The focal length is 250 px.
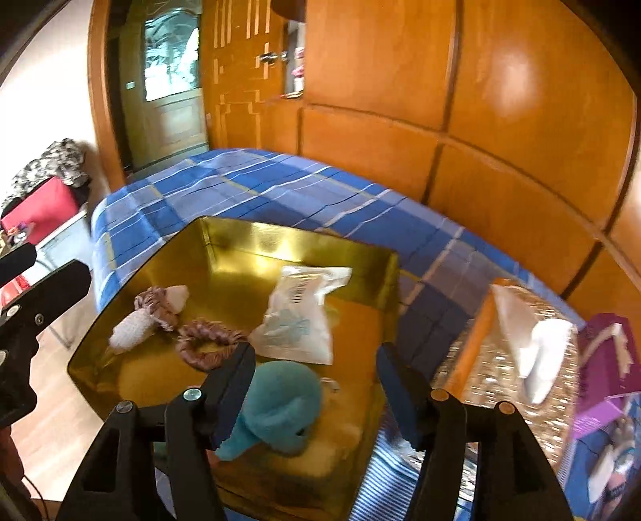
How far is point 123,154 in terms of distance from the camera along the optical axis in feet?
6.81

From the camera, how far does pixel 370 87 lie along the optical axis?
1.317 feet

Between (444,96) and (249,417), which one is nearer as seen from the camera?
(249,417)

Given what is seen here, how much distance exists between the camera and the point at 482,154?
13.09 inches

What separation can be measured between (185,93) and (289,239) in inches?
139.33

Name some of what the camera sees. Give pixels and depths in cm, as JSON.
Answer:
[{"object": "glittery tissue box", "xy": [517, 356], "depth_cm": 10.4}, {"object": "brown scrunchie", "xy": [208, 344], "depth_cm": 22.3}, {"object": "gold tray", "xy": [224, 240], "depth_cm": 32.9}, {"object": "teal soft toy", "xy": [280, 405], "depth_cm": 13.6}, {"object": "white packet", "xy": [301, 316], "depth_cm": 21.4}]

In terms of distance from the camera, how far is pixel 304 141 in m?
0.61

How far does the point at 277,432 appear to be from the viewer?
12.8cm

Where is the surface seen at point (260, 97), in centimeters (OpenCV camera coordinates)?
(-30.0, -100.2, 106.3)

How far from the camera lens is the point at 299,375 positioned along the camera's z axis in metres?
0.16

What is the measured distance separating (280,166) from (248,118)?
0.97 m

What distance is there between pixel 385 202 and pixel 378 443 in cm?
41.4

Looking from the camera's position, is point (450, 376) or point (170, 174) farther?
point (170, 174)

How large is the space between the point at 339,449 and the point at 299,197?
0.41m

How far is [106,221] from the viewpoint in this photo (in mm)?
410

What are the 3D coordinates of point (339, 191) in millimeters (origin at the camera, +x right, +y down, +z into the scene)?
(49, -180, 477)

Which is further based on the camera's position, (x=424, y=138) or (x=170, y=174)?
(x=170, y=174)

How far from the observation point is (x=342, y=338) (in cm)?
24.9
